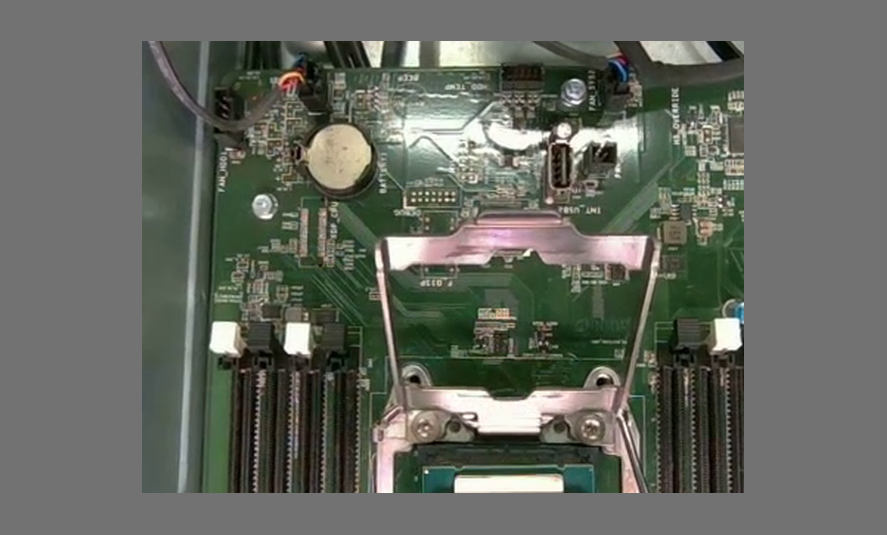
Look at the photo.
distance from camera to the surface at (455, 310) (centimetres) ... 17.4
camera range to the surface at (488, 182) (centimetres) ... 17.7
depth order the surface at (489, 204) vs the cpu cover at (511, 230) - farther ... surface at (489, 204)
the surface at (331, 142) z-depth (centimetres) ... 17.6
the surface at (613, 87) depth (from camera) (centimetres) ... 16.3
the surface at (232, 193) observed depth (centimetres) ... 18.3
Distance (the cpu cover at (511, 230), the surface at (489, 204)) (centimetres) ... 5.3
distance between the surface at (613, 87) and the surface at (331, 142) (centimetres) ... 8.3
